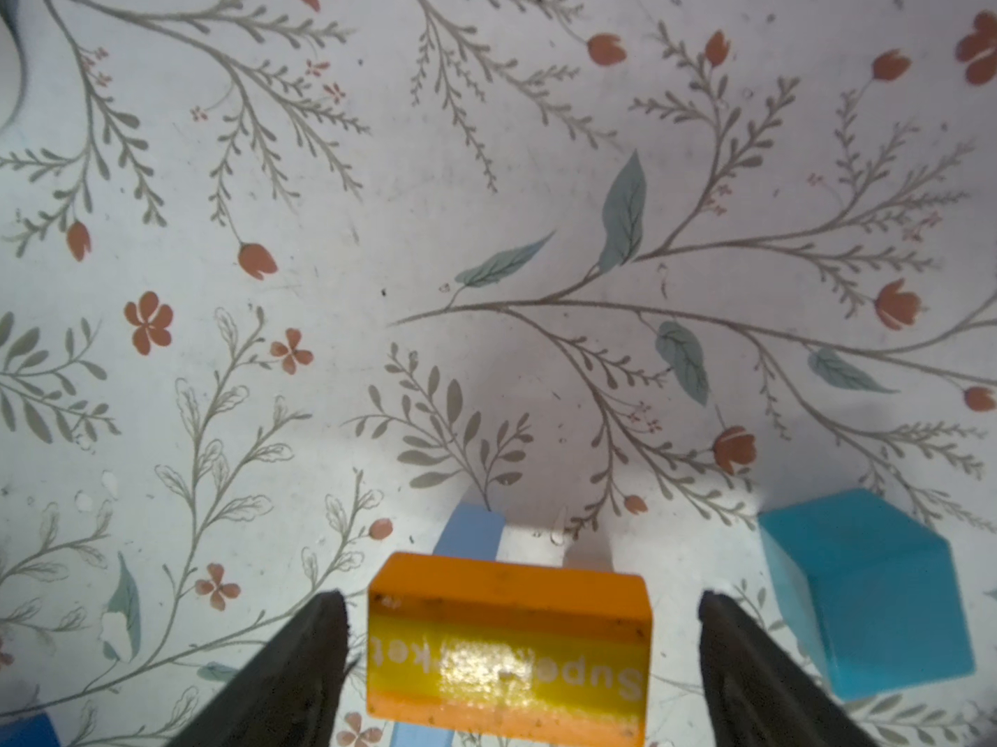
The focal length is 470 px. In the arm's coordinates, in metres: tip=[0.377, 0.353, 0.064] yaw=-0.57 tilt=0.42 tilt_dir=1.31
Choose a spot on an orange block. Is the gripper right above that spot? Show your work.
Orange block: pixel (506, 651)
Going straight down, the gripper lands at: (519, 621)
Error right in the picture ≈ -0.002 m
Error up in the picture ≈ -0.005 m
Picture right, in the arm's axes = (cos(yaw), sin(yaw)) = (cos(-0.57), sin(-0.57)) = (0.842, -0.540)
Picture up, in the arm's axes = (-sin(yaw), cos(yaw)) = (0.540, 0.842)
Move = error right × picture right + error up × picture up = -0.002 × (0.842, -0.540) + (-0.005) × (0.540, 0.842) = (-0.004, -0.003) m
Goal = tip + move = (0.377, 0.353) + (-0.004, -0.003) = (0.373, 0.350) m
Distance to move = √((-0.004)² + (-0.003)²) = 0.005 m
Lined up (within 0.02 m)? 0.005 < 0.02, so yes
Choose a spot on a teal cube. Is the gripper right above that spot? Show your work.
Teal cube: pixel (866, 592)
Going straight down, the gripper lands at: (519, 621)
Error right in the picture ≈ 0.074 m
Error up in the picture ≈ 0.002 m
Picture right, in the arm's axes = (cos(yaw), sin(yaw)) = (cos(-0.57), sin(-0.57)) = (0.842, -0.540)
Picture up, in the arm's axes = (-sin(yaw), cos(yaw)) = (0.540, 0.842)
Move = error right × picture right + error up × picture up = 0.074 × (0.842, -0.540) + 0.002 × (0.540, 0.842) = (0.063, -0.038) m
Goal = tip + move = (0.377, 0.353) + (0.063, -0.038) = (0.440, 0.315) m
Distance to move = √(0.063² + (-0.038)²) = 0.074 m
Lined up (within 0.02 m)? 0.074 ≥ 0.02, so no
